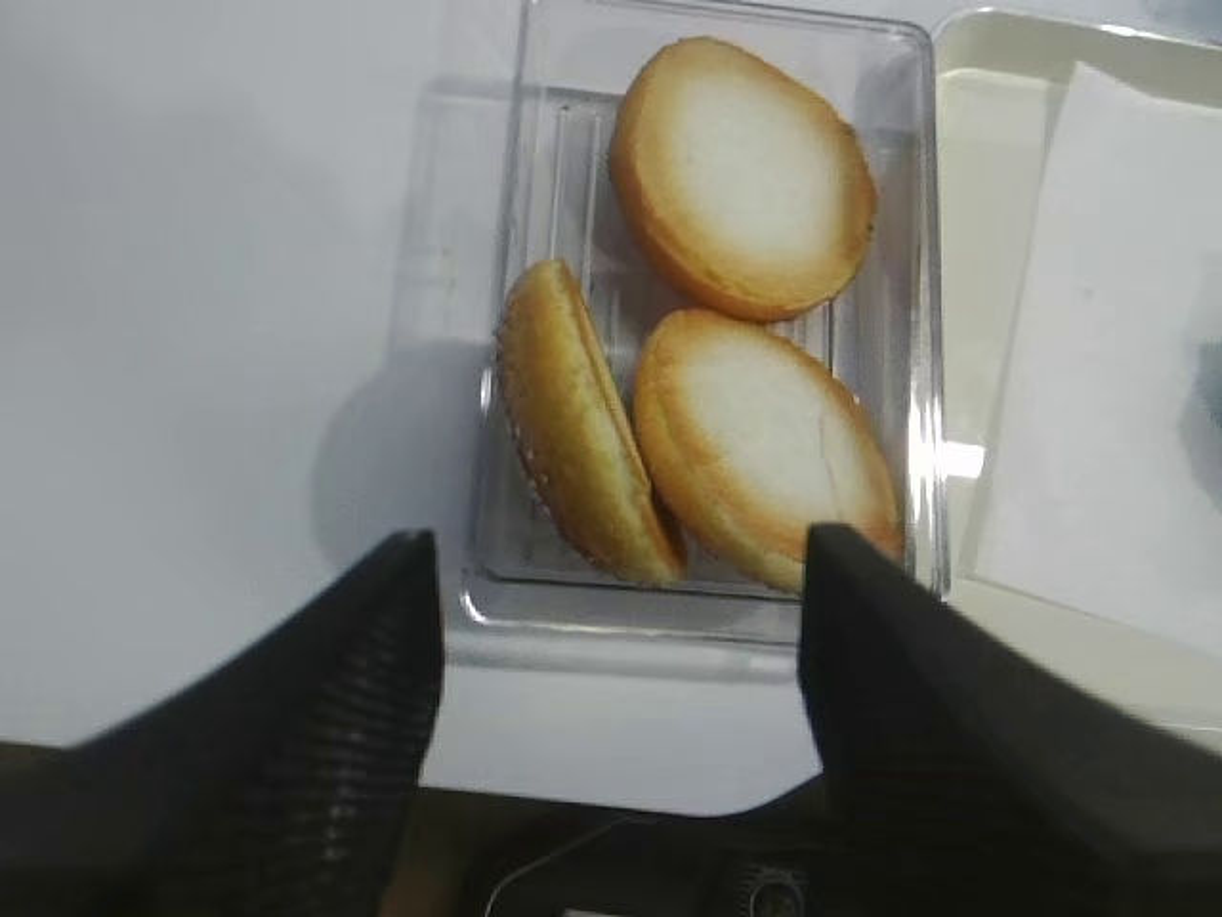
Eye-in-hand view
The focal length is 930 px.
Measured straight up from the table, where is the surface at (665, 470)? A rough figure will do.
7 cm.
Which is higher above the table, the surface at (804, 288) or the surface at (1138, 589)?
The surface at (804, 288).
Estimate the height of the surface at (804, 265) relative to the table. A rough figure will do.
3 cm.
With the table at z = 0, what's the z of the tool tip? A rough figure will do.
18 cm.
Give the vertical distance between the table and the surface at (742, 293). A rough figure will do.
4 cm.
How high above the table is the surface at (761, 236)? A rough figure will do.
4 cm.
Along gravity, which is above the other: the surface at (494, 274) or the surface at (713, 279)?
The surface at (713, 279).
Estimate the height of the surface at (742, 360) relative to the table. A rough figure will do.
4 cm.
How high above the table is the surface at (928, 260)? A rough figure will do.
4 cm.
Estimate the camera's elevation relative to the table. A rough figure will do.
31 cm.
